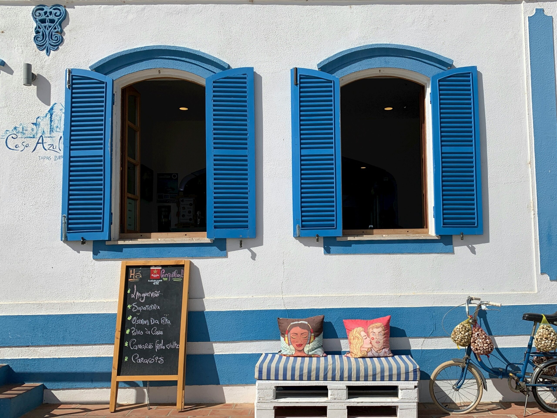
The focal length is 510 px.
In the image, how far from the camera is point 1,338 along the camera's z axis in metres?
5.08

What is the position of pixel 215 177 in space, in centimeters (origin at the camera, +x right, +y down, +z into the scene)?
(-64, -32, 520)

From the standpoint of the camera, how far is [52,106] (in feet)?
17.4

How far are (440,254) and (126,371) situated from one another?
3.32 meters

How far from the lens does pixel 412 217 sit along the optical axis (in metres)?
8.08

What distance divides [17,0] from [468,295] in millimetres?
5590

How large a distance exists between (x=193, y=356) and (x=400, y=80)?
4.36 metres

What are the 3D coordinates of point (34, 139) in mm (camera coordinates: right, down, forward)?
(-2537, -722, 5266)

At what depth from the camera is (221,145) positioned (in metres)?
5.22

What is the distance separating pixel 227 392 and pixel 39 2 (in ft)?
14.7

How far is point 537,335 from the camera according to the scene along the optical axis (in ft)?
15.5

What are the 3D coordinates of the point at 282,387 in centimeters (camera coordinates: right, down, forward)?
(3, 170, 483)

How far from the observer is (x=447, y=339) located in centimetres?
508

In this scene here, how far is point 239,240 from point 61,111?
7.56ft

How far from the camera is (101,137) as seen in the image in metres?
5.22

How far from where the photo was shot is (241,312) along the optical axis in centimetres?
509

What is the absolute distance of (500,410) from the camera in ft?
15.8

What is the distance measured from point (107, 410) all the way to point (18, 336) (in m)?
1.19
